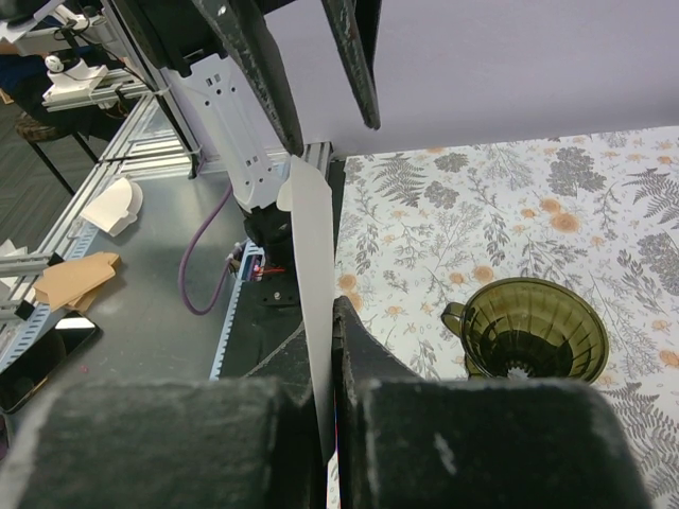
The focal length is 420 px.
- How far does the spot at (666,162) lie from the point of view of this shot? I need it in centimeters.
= 67.3
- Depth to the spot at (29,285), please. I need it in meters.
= 0.774
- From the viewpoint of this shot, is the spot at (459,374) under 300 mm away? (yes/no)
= no
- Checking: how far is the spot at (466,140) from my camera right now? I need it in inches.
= 33.8
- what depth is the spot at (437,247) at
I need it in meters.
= 0.651
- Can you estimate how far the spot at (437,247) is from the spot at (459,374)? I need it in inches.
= 8.3
